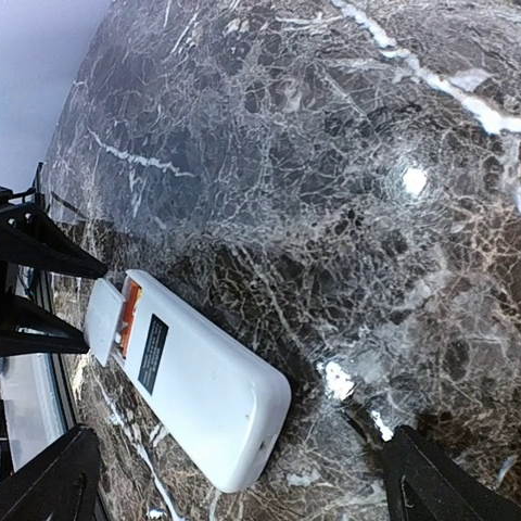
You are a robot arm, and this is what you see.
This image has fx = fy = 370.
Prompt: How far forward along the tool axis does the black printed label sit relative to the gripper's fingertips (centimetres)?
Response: 7.5 cm.

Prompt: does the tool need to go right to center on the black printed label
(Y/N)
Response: N.

